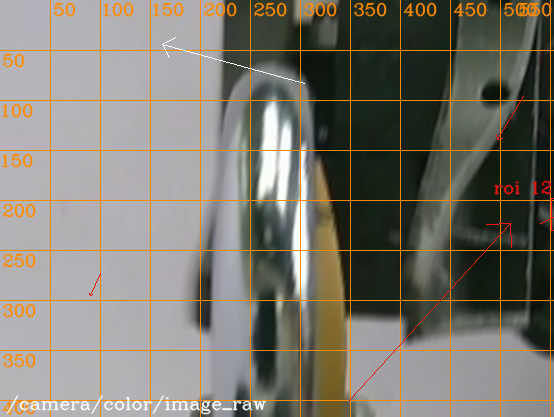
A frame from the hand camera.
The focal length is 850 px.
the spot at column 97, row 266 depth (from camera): 0.734 meters
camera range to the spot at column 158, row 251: 0.730 meters
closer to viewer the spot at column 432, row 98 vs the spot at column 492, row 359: the spot at column 432, row 98
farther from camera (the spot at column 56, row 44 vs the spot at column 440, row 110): the spot at column 56, row 44
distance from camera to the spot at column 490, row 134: 0.221 meters
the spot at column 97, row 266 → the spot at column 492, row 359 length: 0.362 meters
